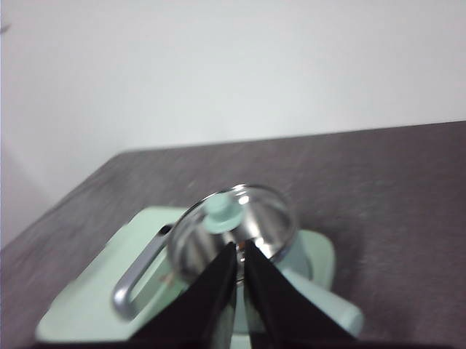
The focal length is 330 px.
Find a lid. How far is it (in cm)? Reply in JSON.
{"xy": [243, 212], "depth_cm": 37.3}
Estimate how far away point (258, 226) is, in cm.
39.8
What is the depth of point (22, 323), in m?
0.57
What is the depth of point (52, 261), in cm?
70.2
